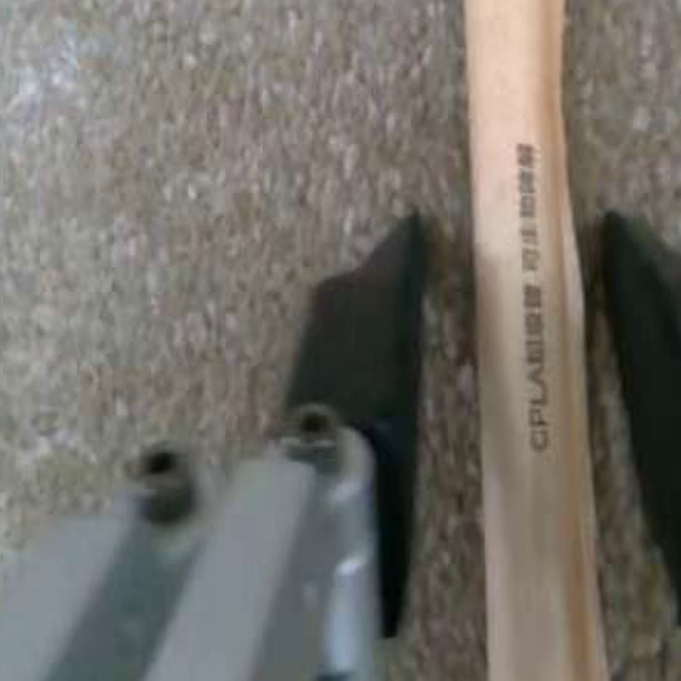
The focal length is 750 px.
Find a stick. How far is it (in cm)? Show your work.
Position in the image: (518, 110)
Edge pixels: (471, 247), (576, 241)
Apparent size = √((576 - 471)² + (247 - 241)²) = 105 px
Physical size ≈ 1.7 cm
Distance from the camera = focal length · physical size / apparent size = 750 · 1.7 / 105 = 12.1 cm
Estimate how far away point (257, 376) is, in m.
0.142
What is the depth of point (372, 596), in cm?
8.7
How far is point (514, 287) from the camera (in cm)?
11.6
